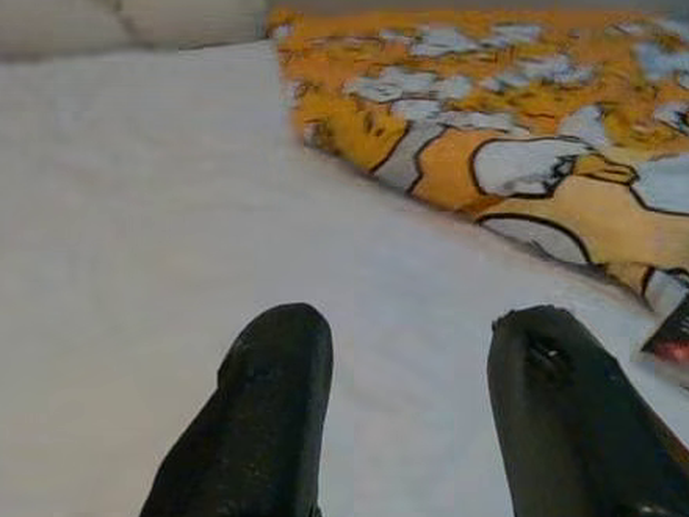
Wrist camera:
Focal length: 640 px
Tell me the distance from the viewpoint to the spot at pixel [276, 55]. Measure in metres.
1.13 metres from the camera.
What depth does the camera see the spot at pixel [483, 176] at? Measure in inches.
Maybe 23 inches.
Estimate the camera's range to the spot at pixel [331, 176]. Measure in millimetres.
Close to 709 millimetres.
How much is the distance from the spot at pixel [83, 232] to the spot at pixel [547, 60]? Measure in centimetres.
Roughly 80 centimetres.
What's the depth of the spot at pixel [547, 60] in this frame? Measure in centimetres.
Estimated at 107 centimetres.
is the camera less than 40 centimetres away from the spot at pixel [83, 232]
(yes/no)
no
